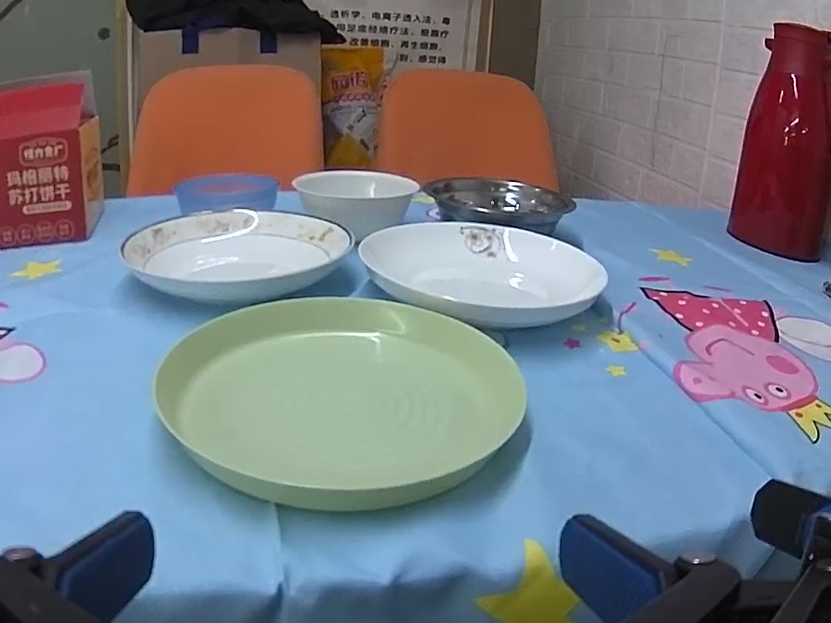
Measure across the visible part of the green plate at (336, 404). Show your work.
Physical span ≈ 17.5 cm
Opposite edges: (155, 404), (526, 404)
Span in pixels = 526 - 155 = 371 px
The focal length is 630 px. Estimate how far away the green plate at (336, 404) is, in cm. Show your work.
Distance = focal length · physical span / span in pixels = 630 · 17.5 / 371 = 29.7 cm
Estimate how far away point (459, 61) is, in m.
1.510
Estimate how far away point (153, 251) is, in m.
0.473
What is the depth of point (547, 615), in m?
0.225
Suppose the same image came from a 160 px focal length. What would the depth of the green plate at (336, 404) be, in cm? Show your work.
Distance = focal length · physical span / span in pixels = 160 · 17.5 / 371 = 7.5 cm
